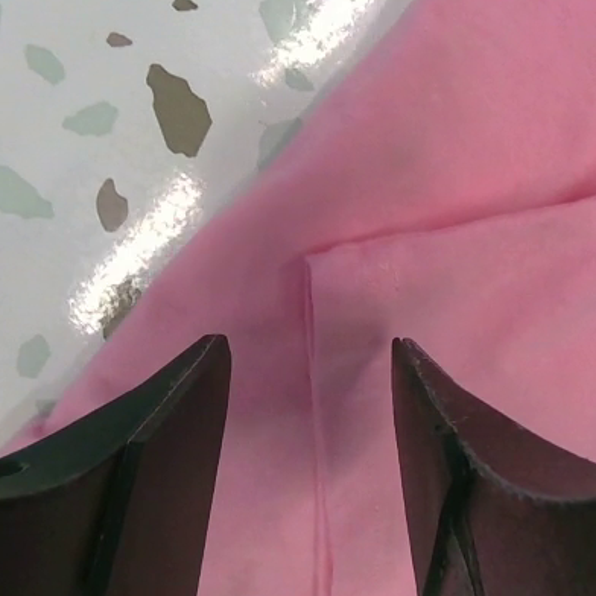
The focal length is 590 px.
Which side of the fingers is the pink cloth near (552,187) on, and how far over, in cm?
right: 6.8 centimeters
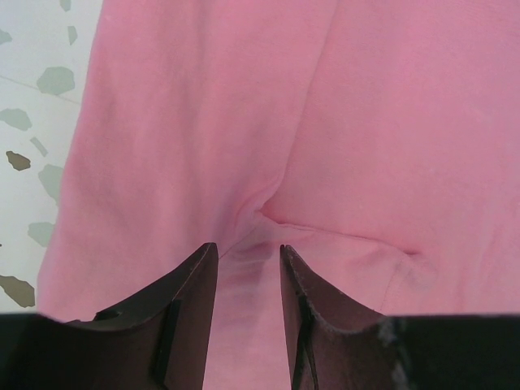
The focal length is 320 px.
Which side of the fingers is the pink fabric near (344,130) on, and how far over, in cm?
right: 5.0 centimeters
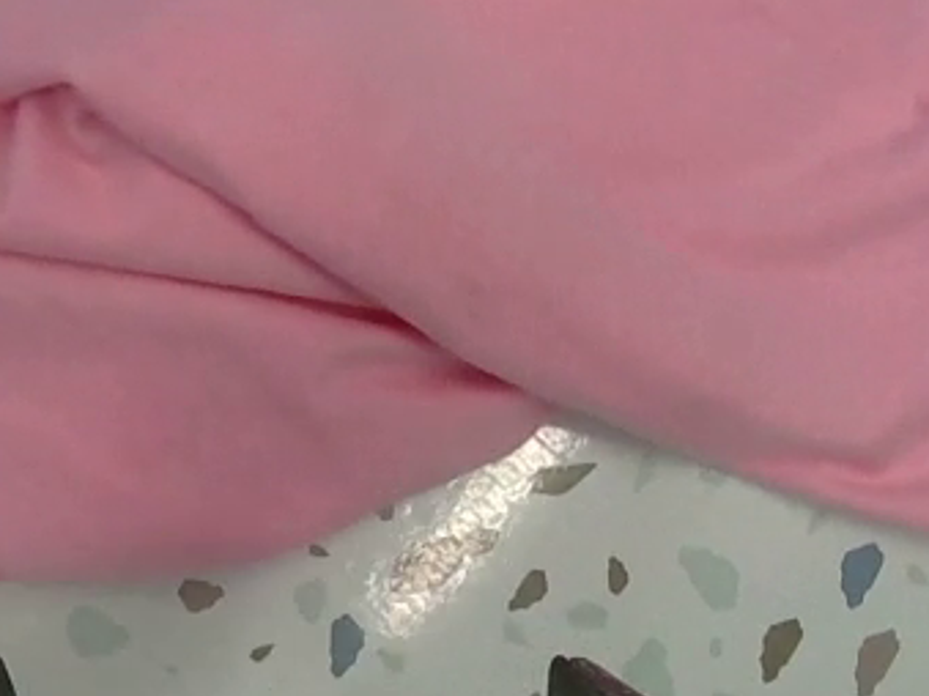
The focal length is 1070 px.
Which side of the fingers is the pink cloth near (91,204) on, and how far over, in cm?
left: 4.7 centimeters
